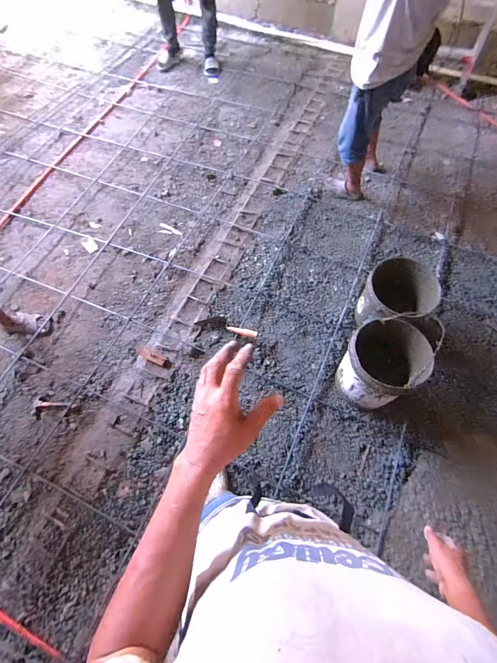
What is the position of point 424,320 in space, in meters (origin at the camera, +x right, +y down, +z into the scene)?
(0.732, -0.048, 1.296)

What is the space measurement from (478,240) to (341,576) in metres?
2.121

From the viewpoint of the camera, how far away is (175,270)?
5.797ft

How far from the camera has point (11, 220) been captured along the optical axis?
192.7 cm

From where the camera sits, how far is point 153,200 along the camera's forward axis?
2.018 meters

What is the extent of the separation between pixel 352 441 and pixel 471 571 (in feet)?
1.928

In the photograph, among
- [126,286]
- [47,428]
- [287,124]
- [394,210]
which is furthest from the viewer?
[287,124]

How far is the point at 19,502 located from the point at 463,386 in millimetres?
2076

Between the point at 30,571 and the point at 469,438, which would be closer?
the point at 30,571

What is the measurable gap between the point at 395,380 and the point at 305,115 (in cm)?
213.1

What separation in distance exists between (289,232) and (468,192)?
1.197 metres

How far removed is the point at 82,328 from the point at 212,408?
1.522 meters

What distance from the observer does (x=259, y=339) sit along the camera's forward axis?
1.586 m

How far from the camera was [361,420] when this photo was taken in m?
1.439

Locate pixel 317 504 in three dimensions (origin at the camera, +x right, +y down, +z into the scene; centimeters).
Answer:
(28.9, 72.1, 129.6)

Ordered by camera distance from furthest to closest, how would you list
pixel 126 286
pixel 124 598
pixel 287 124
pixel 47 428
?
pixel 287 124 > pixel 126 286 > pixel 47 428 > pixel 124 598

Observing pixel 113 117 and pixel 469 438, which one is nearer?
pixel 469 438

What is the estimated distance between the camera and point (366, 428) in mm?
1425

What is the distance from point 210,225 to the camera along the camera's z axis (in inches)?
75.06

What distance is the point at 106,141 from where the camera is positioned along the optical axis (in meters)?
2.216

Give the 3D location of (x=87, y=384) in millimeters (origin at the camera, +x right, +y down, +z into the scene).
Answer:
(-770, 256, 1489)

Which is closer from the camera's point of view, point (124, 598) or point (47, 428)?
point (124, 598)

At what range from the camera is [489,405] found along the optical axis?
4.898 ft
